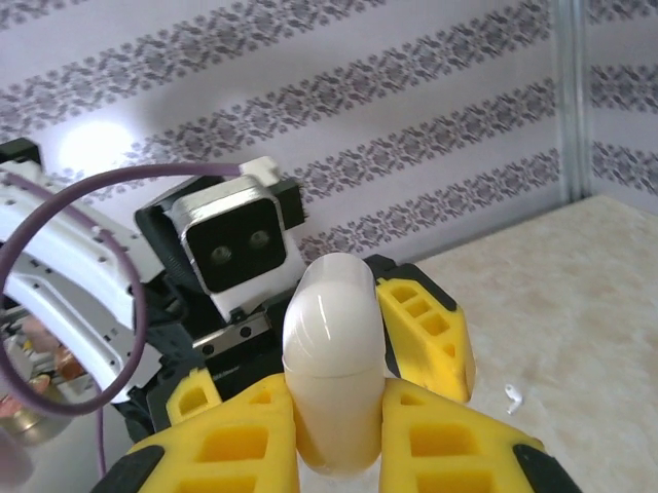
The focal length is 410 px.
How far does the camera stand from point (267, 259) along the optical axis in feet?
0.61

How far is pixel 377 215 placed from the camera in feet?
2.57

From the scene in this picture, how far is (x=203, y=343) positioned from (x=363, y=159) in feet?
1.94

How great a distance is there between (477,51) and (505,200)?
28.9cm

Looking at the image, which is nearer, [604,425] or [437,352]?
[437,352]

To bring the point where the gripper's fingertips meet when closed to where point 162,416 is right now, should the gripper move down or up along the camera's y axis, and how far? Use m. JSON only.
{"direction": "down", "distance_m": 0.031}

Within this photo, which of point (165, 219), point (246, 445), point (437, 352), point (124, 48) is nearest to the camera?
point (246, 445)

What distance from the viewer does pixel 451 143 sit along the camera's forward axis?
0.75m

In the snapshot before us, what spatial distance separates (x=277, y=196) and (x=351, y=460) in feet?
0.41

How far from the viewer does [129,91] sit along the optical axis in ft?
2.07

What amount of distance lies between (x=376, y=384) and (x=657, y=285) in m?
0.62

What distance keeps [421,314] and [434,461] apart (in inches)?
4.98

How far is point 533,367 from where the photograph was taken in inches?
19.28

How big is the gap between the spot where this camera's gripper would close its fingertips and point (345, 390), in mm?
16

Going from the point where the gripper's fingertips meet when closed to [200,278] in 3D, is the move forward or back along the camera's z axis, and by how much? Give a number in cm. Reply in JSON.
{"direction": "forward", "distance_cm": 8.2}

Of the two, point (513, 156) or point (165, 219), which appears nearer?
point (165, 219)

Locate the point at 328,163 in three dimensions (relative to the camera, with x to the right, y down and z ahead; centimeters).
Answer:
(-0.1, -15.6, 72.8)

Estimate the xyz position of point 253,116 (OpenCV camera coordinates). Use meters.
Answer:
(-0.127, -0.225, 0.675)

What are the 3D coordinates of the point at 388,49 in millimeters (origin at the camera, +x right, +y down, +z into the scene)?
(97, -332, 663)

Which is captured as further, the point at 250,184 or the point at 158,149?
the point at 158,149

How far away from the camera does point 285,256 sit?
0.628ft

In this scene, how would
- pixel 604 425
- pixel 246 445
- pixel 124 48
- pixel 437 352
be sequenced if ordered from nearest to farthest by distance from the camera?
pixel 246 445, pixel 437 352, pixel 604 425, pixel 124 48

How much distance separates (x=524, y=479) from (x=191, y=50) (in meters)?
0.70

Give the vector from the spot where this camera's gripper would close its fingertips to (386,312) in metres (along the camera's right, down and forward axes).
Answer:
(0.025, -0.007, 0.092)

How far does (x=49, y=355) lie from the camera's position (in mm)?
856

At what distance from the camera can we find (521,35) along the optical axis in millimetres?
683

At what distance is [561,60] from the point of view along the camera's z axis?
70.1cm
